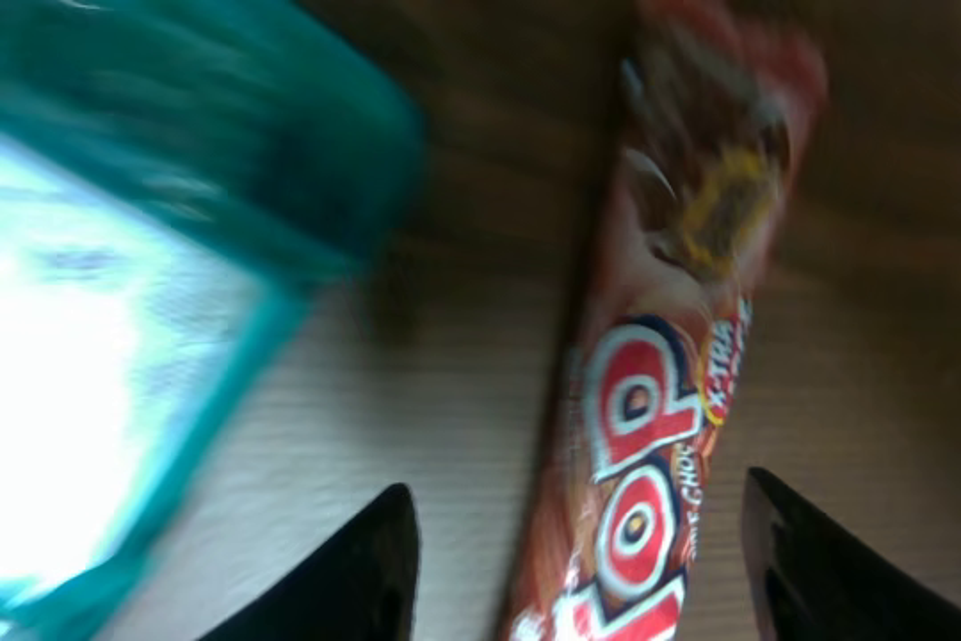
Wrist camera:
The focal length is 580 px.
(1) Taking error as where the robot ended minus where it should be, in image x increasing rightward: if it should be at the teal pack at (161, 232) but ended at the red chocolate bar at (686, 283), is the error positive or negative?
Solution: Positive
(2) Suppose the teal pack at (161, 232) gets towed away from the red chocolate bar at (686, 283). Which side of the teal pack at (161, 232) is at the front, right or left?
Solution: Left
